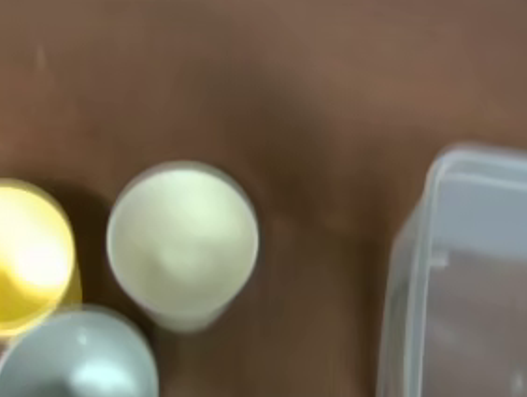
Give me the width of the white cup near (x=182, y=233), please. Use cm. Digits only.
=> 7.9
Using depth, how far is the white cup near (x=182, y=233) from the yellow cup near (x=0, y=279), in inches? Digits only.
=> 5.1
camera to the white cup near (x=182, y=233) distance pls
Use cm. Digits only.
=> 32.1
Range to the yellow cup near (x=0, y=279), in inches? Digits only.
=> 14.7
